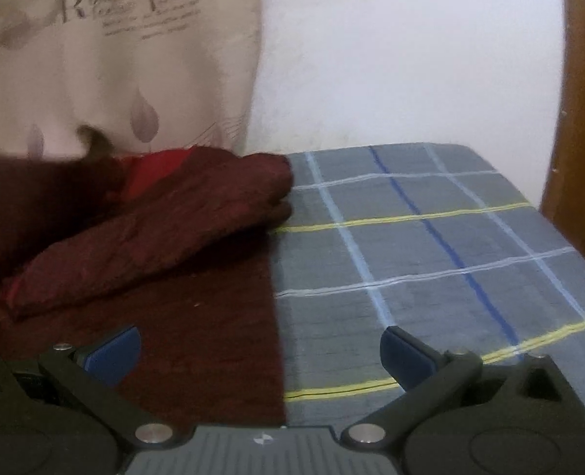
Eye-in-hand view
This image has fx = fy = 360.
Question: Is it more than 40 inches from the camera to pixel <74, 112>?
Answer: no

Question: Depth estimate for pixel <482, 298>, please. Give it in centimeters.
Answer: around 29.8 centimeters

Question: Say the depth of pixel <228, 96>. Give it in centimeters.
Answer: around 50.1 centimeters

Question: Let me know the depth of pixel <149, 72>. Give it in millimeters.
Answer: around 487 millimeters

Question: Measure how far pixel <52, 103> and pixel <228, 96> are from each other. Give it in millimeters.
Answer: around 303 millimeters

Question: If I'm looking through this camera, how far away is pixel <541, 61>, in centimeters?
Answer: around 49.6 centimeters

